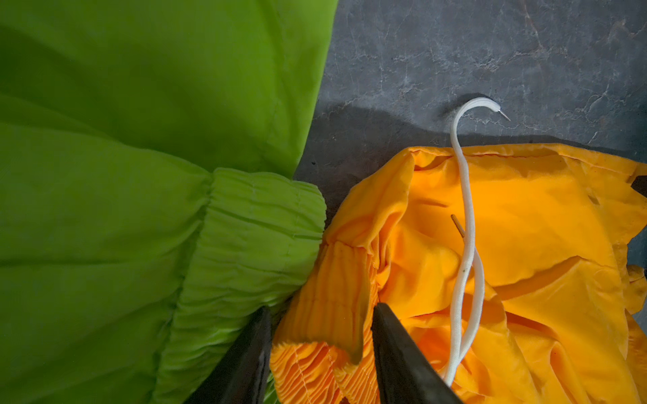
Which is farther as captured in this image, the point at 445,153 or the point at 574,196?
the point at 574,196

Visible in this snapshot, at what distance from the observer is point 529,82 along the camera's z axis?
20.2 cm

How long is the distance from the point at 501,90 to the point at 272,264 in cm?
22.9

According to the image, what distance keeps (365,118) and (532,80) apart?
17.4cm

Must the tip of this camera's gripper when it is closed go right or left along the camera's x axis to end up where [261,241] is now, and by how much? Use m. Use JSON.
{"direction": "left", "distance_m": 0.020}

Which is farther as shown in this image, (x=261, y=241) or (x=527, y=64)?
(x=527, y=64)

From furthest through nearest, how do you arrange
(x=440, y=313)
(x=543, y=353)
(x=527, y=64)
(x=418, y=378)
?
(x=543, y=353) → (x=527, y=64) → (x=440, y=313) → (x=418, y=378)

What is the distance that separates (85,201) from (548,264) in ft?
1.135

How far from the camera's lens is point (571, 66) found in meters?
0.219

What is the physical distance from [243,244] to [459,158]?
0.543ft

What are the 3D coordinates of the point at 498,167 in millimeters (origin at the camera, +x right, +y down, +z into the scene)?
(149, -21, 193)

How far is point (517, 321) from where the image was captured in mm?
224

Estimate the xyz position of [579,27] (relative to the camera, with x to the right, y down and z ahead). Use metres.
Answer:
(0.244, -0.147, 0.214)

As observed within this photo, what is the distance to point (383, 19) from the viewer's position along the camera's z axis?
145mm

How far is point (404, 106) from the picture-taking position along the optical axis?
16.1 cm

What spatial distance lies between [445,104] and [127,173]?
194 millimetres

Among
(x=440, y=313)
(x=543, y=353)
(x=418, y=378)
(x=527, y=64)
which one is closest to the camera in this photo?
(x=418, y=378)

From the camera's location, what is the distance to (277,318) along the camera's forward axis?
3.61 inches

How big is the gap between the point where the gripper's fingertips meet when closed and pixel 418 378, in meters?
0.042

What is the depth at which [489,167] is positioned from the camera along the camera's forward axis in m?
0.190

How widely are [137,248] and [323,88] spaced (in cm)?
11.9

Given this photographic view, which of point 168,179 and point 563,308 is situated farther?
point 563,308

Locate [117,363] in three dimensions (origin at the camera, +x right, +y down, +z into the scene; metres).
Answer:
(-0.056, 0.044, 0.062)

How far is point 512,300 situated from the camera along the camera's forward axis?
0.716 ft

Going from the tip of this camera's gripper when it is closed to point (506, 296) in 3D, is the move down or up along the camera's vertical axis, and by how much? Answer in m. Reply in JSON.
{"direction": "down", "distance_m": 0.042}

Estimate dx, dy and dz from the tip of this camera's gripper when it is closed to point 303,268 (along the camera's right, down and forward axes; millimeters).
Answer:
(-7, -23, -6)

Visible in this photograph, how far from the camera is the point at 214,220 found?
69 mm
